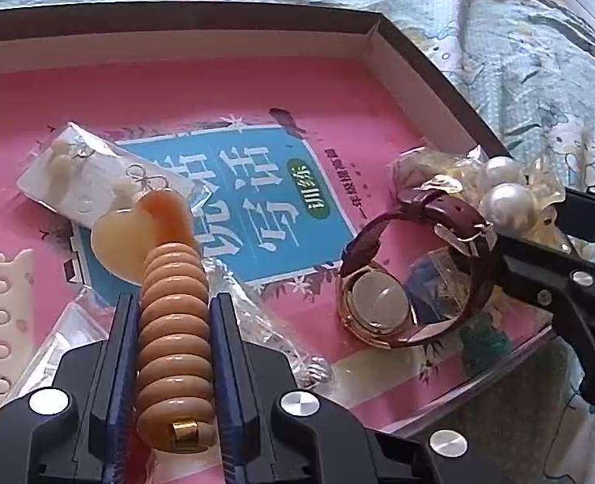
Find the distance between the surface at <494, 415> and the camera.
I'd say 200 millimeters.
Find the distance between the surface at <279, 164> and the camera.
I'd say 231 millimeters.
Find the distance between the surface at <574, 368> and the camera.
I'd say 233 millimeters.
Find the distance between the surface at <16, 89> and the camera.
I'd say 202 millimeters.
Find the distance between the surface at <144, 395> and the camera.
I'd say 99 millimeters.
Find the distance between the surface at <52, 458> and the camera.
I'd say 65 millimeters.
